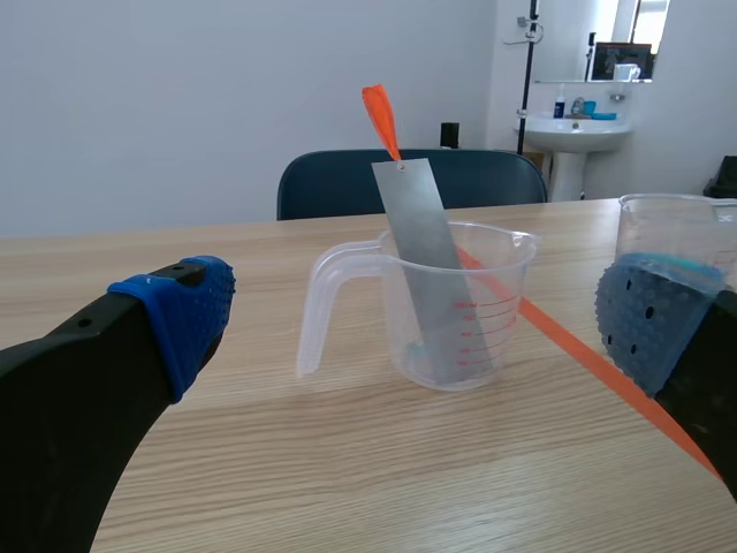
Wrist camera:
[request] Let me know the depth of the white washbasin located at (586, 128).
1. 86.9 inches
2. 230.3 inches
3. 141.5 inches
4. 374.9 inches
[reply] 1
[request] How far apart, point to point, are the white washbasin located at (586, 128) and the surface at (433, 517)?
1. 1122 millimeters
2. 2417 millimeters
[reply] 2
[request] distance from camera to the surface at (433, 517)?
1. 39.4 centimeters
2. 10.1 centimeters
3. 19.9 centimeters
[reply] 3
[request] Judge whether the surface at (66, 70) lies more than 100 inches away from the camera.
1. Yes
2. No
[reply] 2
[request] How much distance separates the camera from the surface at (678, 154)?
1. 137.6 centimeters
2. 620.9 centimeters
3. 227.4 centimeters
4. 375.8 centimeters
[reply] 3
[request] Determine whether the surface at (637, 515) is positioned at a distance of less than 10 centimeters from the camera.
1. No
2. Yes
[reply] 1
